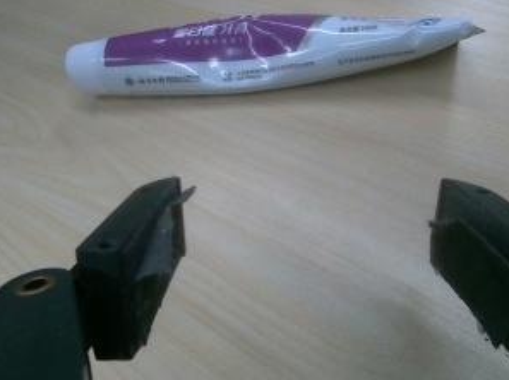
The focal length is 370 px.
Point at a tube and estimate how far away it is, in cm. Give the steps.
Position in the image: (254, 50)
Endpoints: (65, 70), (484, 32)
Apparent span = sqrt((484 - 65)**2 + (70 - 32)**2) = 421 px
True span ~ 20.1 cm
Distance from the camera = focal length * true span / apparent span = 370 * 20.1 / 421 = 17.7 cm
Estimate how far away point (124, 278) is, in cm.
6.5
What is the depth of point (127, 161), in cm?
18.5
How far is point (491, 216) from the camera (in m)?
0.074
